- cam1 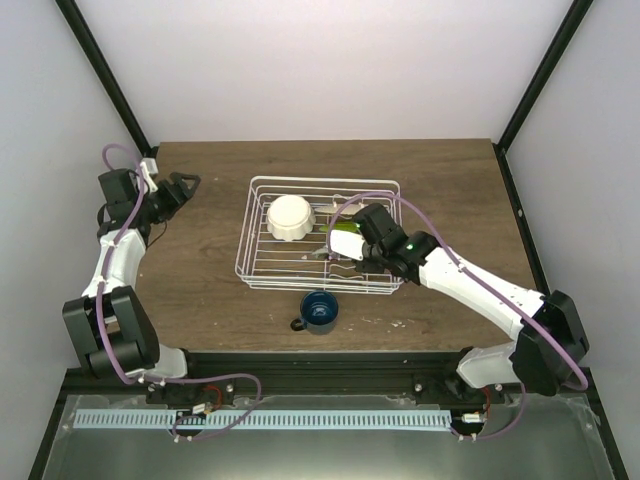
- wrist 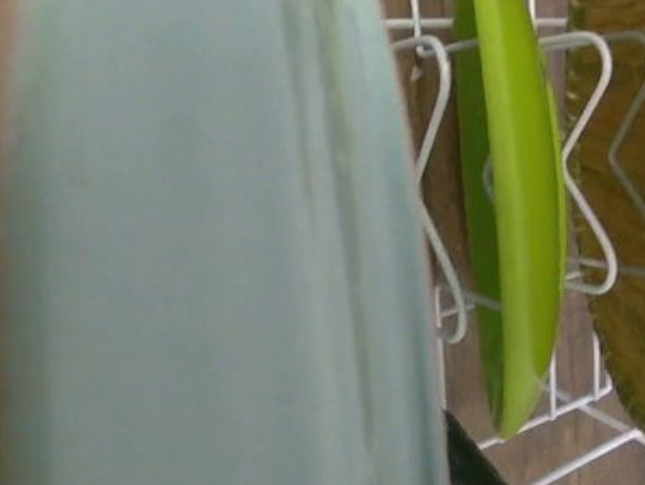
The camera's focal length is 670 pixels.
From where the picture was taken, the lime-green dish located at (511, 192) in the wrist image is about 13.7 cm away.
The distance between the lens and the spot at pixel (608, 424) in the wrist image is 34.9 cm.
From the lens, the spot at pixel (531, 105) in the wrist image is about 14.3 cm away.
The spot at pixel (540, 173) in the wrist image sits 14.2 cm from the camera.
